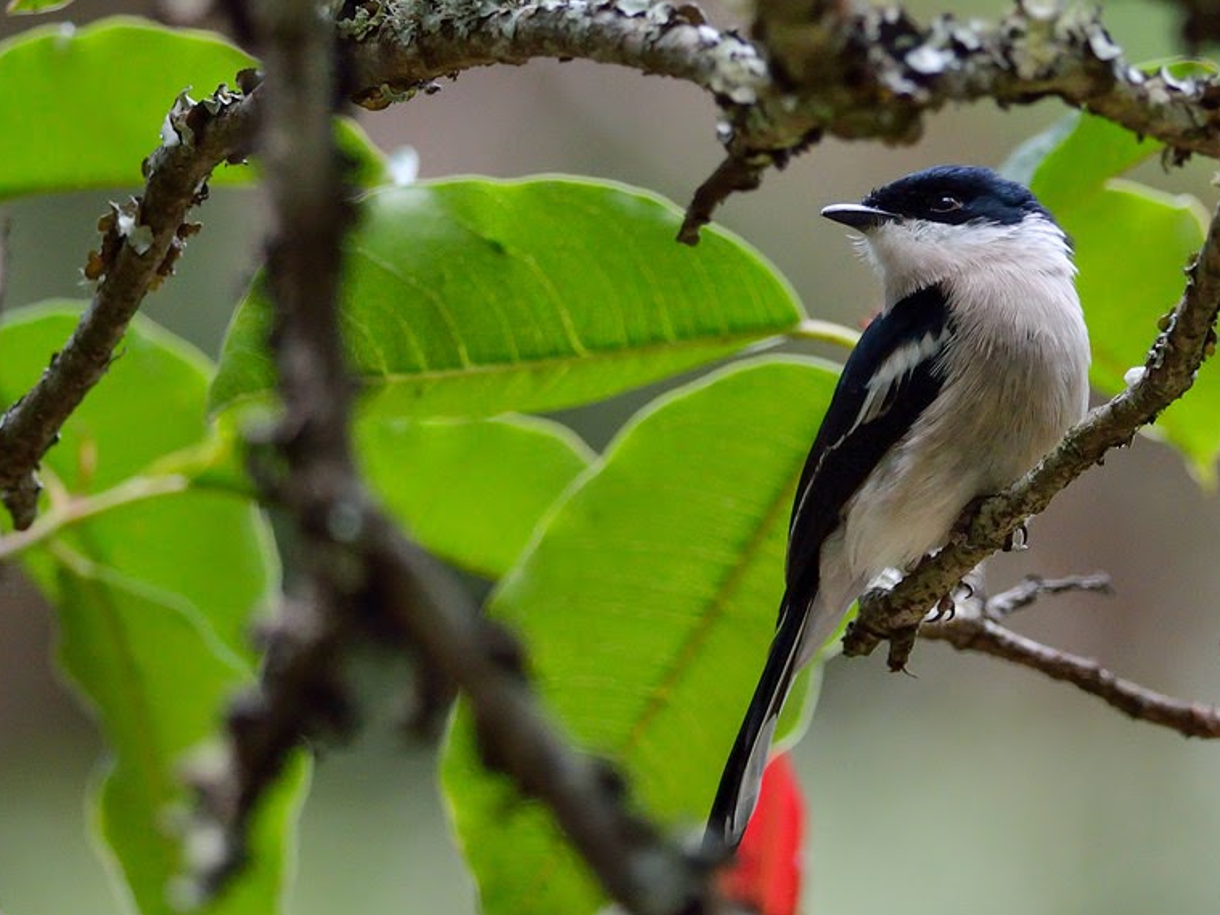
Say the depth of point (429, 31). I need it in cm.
The depth of point (429, 31) is 32.8 centimetres.
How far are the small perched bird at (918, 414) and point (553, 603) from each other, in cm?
A straight line from the small perched bird at (918, 414) to point (553, 603) would be 10.1 centimetres long.
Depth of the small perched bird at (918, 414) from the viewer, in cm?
The small perched bird at (918, 414) appears at a camera distance of 48.3 centimetres.
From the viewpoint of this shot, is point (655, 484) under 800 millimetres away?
Yes.
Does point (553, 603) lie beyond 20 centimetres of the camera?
Yes.
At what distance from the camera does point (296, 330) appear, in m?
Point (296, 330) appears at a camera distance of 0.231 metres.
